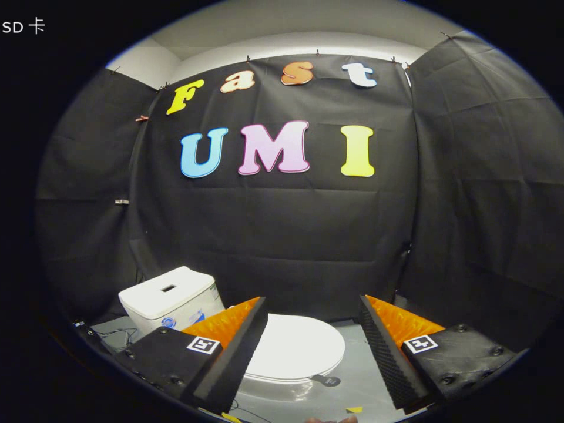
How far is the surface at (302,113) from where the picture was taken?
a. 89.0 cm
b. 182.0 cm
a
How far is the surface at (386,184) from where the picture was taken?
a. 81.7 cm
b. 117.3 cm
a
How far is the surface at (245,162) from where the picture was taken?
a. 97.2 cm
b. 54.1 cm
a
